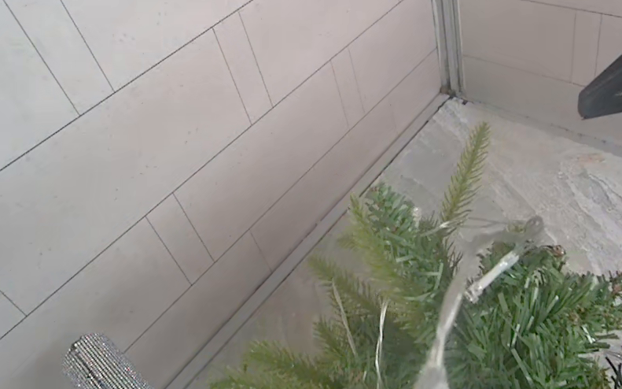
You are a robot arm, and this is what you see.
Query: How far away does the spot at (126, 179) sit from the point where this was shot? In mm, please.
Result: 584 millimeters
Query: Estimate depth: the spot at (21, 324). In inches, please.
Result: 22.5 inches
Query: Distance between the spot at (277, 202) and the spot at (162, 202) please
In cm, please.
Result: 17.2 centimeters
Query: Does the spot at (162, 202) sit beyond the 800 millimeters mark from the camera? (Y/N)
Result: N
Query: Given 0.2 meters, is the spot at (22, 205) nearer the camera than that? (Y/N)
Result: N
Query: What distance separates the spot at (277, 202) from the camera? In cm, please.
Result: 74.8 centimeters
